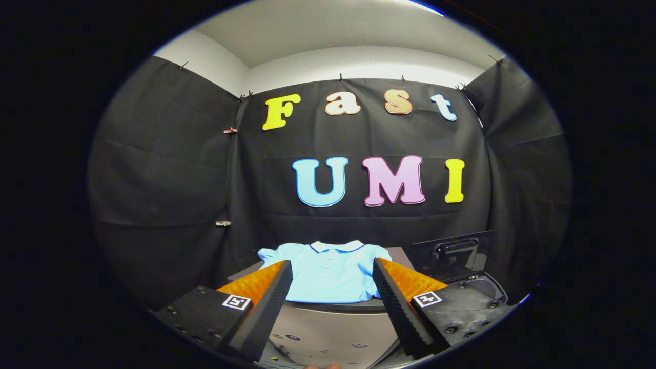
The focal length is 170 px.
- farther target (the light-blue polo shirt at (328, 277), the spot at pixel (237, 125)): The spot at pixel (237, 125).
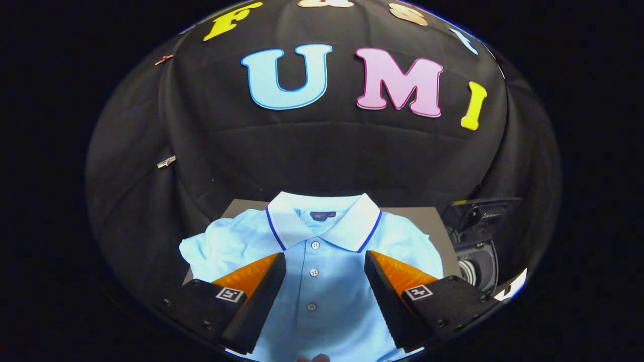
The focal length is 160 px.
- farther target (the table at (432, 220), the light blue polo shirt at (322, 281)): The table.
